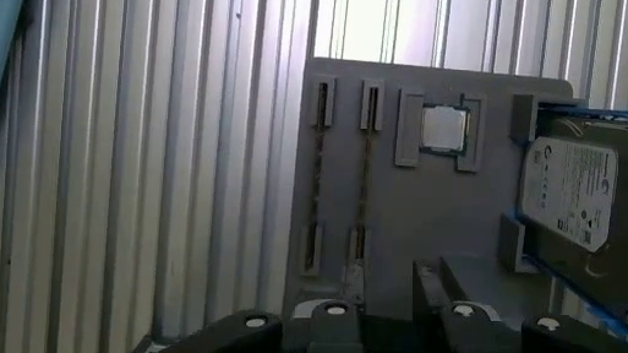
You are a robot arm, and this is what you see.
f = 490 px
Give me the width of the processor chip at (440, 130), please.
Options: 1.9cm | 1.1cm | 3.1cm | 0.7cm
3.1cm
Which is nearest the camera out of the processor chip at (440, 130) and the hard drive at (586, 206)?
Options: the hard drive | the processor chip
the hard drive
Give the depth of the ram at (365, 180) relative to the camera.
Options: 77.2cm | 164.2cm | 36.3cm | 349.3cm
36.3cm
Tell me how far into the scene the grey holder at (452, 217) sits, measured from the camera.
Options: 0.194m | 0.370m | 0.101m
0.370m
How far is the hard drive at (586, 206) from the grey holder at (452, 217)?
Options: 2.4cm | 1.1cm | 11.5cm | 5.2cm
11.5cm
